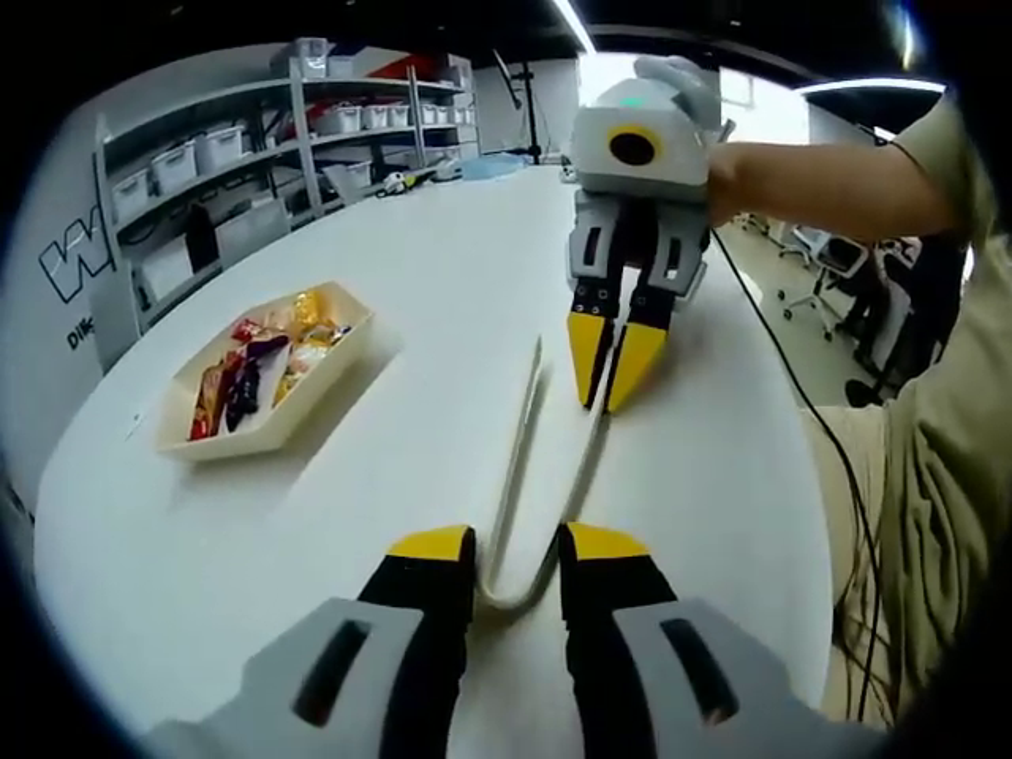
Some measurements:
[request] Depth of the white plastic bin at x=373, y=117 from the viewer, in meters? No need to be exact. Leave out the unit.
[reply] 2.08
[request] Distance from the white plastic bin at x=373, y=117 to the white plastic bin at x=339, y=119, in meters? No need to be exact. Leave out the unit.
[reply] 0.40
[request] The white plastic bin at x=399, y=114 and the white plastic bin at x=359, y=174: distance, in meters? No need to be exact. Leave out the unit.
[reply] 0.79
